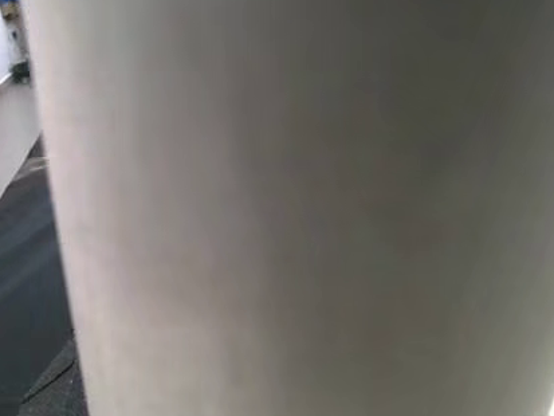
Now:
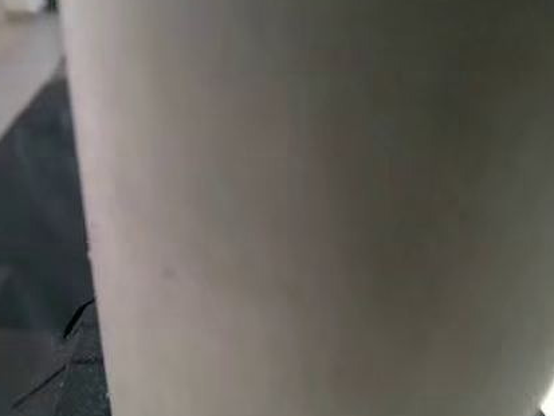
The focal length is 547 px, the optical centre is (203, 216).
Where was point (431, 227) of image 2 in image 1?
out of view
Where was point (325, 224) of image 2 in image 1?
out of view
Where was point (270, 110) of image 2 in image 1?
out of view
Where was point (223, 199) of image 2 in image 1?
out of view
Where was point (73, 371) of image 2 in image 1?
on the gripper
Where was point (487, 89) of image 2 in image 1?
out of view
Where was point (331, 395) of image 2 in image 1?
out of view
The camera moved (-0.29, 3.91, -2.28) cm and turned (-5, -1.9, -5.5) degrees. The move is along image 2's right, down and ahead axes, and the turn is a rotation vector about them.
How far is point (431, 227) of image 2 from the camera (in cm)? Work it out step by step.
Same point in image 1: out of view, so can't triangulate
Depth by eye ~ 4.2 cm
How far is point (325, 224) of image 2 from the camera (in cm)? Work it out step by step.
Same point in image 1: out of view, so can't triangulate
Depth by eye ~ 4.2 cm
